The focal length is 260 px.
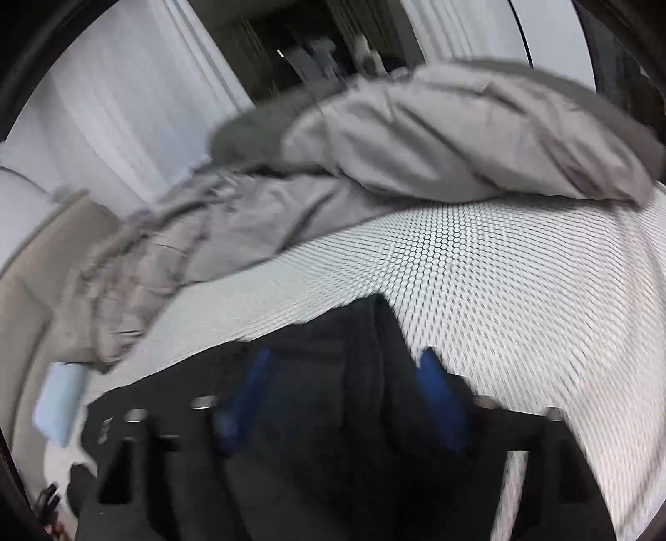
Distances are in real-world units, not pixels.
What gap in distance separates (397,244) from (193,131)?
164.5 centimetres

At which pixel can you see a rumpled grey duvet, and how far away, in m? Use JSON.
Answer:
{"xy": [416, 142], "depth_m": 0.285}

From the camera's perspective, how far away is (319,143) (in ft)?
1.250

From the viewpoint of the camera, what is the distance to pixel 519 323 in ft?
0.678

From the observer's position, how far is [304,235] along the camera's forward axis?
440 millimetres

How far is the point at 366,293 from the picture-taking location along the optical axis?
0.316 meters

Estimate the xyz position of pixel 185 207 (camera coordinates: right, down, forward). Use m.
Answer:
(-0.413, -0.204, 0.564)

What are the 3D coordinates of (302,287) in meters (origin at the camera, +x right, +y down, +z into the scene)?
(-0.058, 0.003, 0.374)

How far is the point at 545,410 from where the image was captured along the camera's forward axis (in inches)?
5.69

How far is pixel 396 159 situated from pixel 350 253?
0.507 ft

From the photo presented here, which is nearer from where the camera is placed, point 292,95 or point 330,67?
point 292,95

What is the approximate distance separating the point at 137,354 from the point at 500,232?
0.783 m

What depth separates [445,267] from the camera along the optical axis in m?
0.293

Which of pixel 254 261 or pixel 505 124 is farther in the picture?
pixel 254 261

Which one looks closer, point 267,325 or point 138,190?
point 267,325

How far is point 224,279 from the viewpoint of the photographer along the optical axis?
1.625 feet

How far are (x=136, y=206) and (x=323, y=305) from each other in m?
1.964

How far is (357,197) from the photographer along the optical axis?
393 millimetres
